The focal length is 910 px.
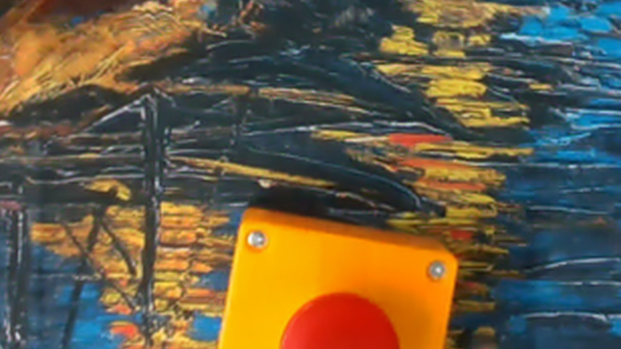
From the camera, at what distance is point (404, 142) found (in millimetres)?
377

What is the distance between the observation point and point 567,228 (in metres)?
0.384

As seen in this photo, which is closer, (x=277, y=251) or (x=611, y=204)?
(x=277, y=251)

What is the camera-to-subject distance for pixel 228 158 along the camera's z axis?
14.74 inches

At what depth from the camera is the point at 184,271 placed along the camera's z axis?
1.240 ft

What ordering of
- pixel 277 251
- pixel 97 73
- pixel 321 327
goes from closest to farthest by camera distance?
1. pixel 321 327
2. pixel 277 251
3. pixel 97 73

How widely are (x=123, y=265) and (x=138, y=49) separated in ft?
0.288

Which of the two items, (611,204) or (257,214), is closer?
(257,214)

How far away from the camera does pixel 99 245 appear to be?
37.5 centimetres

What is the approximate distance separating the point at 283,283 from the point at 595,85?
0.534 feet

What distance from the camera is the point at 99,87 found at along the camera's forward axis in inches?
14.55

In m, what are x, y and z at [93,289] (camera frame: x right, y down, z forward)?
(-0.088, 0.046, 0.377)

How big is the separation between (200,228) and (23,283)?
2.90 inches

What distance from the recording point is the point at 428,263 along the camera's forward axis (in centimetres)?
31.9

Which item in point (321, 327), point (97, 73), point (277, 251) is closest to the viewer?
point (321, 327)

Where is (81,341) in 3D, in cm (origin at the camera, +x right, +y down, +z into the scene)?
(-9.3, 6.8, 37.8)

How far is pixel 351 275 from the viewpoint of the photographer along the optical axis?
1.037 feet

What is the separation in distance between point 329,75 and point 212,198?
0.070 meters

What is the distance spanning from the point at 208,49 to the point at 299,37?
37mm

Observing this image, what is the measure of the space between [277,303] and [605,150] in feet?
0.529

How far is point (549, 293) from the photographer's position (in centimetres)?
38.6

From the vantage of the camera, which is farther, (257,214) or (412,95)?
(412,95)

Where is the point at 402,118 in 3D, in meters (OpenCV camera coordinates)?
(0.038, -0.023, 0.376)
